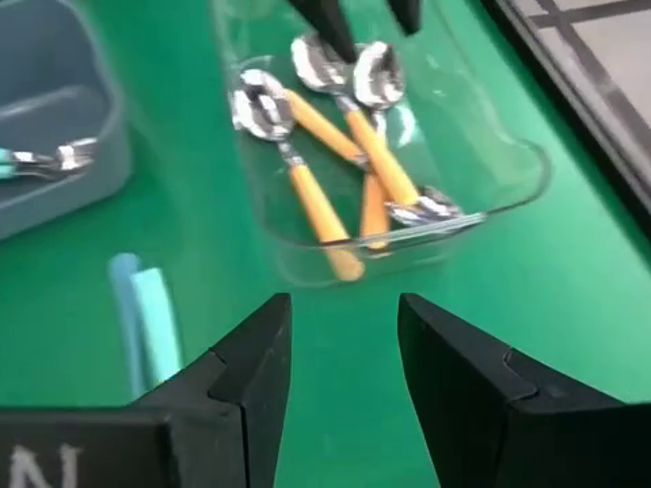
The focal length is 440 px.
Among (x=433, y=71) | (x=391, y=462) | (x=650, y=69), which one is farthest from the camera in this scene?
(x=650, y=69)

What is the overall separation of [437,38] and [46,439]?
481 millimetres

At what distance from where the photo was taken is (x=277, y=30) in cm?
42.6

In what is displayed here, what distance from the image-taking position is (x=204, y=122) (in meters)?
0.374

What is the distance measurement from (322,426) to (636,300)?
0.262m

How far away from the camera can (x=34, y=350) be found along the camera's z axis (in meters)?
0.288

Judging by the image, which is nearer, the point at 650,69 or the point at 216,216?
the point at 216,216

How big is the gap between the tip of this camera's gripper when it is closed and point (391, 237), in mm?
143

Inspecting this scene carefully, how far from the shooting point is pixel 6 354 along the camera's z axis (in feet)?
0.937

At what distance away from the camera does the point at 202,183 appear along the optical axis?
0.350 meters

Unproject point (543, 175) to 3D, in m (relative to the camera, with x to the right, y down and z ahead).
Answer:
(0.187, -0.059, 0.383)

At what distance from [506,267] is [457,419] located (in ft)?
0.961

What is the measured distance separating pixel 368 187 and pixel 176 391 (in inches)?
11.65

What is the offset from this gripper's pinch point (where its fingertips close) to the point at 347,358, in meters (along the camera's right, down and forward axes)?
(0.008, 0.062, 0.199)

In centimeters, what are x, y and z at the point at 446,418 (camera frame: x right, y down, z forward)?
(2.2, 3.2, 8.2)

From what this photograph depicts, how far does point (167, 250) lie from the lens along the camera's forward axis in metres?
0.325

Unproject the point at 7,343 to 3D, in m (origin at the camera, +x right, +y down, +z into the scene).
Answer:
(-0.213, 0.067, 0.288)

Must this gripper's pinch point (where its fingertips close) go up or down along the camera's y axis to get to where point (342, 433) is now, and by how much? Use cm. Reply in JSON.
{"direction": "down", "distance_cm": 10.6}

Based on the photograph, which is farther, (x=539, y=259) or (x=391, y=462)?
(x=539, y=259)

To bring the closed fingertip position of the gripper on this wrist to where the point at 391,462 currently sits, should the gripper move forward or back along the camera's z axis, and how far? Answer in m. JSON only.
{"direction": "forward", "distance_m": 0.177}

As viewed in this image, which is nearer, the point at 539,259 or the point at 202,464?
the point at 202,464

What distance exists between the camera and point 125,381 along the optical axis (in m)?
0.286

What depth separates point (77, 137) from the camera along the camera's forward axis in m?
0.351

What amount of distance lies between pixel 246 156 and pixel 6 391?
233 mm

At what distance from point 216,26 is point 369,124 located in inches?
7.15

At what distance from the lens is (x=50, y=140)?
34.8cm

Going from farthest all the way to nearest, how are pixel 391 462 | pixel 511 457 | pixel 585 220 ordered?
pixel 585 220, pixel 391 462, pixel 511 457
